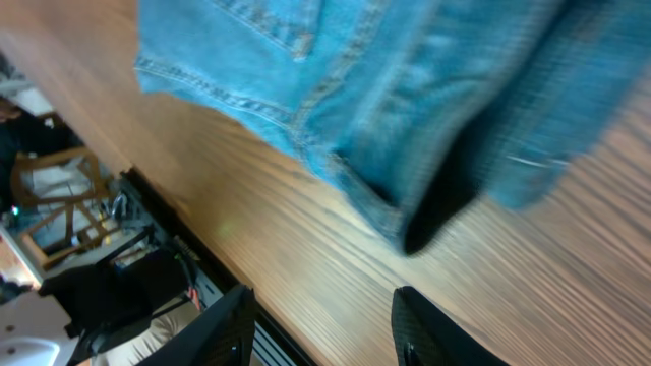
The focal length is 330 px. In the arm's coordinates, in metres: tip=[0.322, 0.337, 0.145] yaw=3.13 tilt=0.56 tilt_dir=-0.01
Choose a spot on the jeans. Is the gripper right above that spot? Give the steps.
Jeans: at (371, 84)
Going straight down, the gripper lands at: (447, 154)
Gap right in the image ~ -0.053 m
Gap up in the image ~ 0.039 m
Image right, in the arm's axes = (cos(yaw), sin(yaw)) = (cos(3.13), sin(3.13)) = (-1.000, 0.012)
Image up, in the arm's axes = (-sin(yaw), cos(yaw)) = (-0.012, -1.000)
Move = gap right * image right + gap up * image up = -0.053 * (-1.000, 0.012) + 0.039 * (-0.012, -1.000) = (0.053, -0.040) m
Target = tip + move = (0.322, 0.337) + (0.053, -0.040) = (0.375, 0.297) m
Length of the move = sqrt(0.053**2 + (-0.040)**2) = 0.066 m
Lined up (within 0.02 m)? 0.066 >= 0.02, so no
